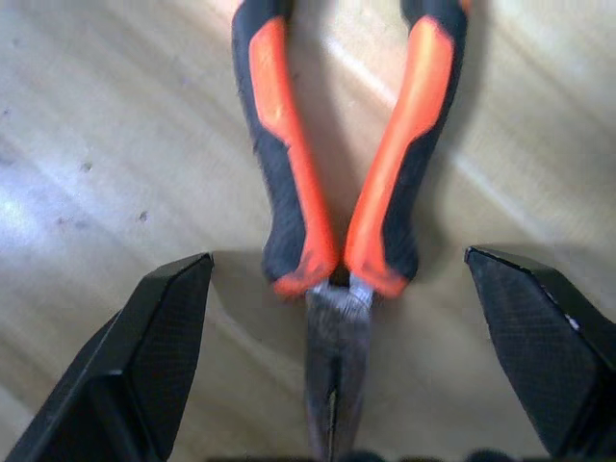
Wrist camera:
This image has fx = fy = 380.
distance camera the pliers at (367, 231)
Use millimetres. 89 mm.
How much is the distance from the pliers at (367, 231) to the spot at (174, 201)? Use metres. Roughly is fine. 0.05 m.
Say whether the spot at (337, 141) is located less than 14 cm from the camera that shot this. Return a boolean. True
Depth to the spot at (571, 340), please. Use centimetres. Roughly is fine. 6 cm.
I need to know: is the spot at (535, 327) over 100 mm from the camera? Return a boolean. False
